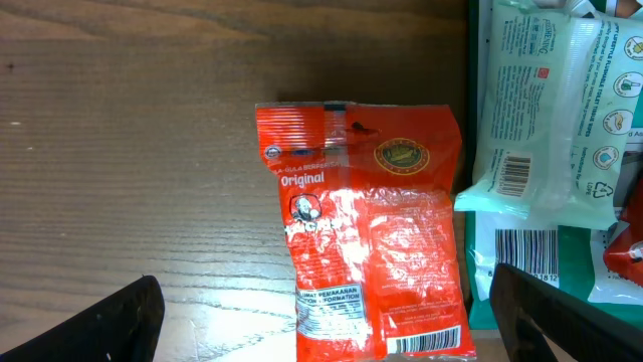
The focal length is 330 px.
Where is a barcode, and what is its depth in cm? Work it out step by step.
Position in the image: (514, 172)
Edge pixels: (510, 195), (518, 156)
Span in pixels = sqrt((518 - 510)^2 + (195 - 156)^2) = 40 px
Physical span ≈ 2.2 cm
Distance from the camera = focal length * physical span / span in pixels = 330 * 2.2 / 40 = 18.2 cm
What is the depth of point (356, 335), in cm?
18.3
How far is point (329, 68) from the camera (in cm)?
20.5
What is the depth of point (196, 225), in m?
0.210
